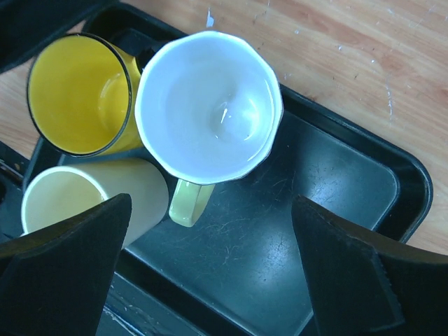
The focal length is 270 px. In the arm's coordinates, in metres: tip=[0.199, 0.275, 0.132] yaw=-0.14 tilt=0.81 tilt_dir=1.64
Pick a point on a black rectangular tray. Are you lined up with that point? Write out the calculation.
Black rectangular tray: at (226, 274)
Going straight down, the gripper lands at: (240, 177)
Offset right in the picture ≈ -0.014 m
Offset up in the picture ≈ -0.100 m
Picture right, in the arm's axes = (cos(yaw), sin(yaw)) = (cos(-0.14), sin(-0.14)) = (0.990, -0.140)
Picture up, in the arm's axes = (-sin(yaw), cos(yaw)) = (0.140, 0.990)
Move = offset right × picture right + offset up × picture up = -0.014 × (0.990, -0.140) + (-0.100) × (0.140, 0.990) = (-0.028, -0.097) m
Goal = tip + move = (0.199, 0.275) + (-0.028, -0.097) = (0.171, 0.178) m
Distance to move = √((-0.028)² + (-0.097)²) = 0.101 m
Lined up (within 0.02 m)? 0.101 ≥ 0.02, so no
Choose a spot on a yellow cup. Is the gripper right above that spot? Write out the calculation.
Yellow cup: at (82, 80)
Going straight down, the gripper lands at: (240, 177)
Offset right in the picture ≈ -0.134 m
Offset up in the picture ≈ 0.089 m
Picture right, in the arm's axes = (cos(yaw), sin(yaw)) = (cos(-0.14), sin(-0.14)) = (0.990, -0.140)
Picture up, in the arm's axes = (-sin(yaw), cos(yaw)) = (0.140, 0.990)
Move = offset right × picture right + offset up × picture up = -0.134 × (0.990, -0.140) + 0.089 × (0.140, 0.990) = (-0.120, 0.107) m
Goal = tip + move = (0.199, 0.275) + (-0.120, 0.107) = (0.079, 0.382) m
Distance to move = √((-0.120)² + 0.107²) = 0.161 m
Lined up (within 0.02 m)? 0.161 ≥ 0.02, so no
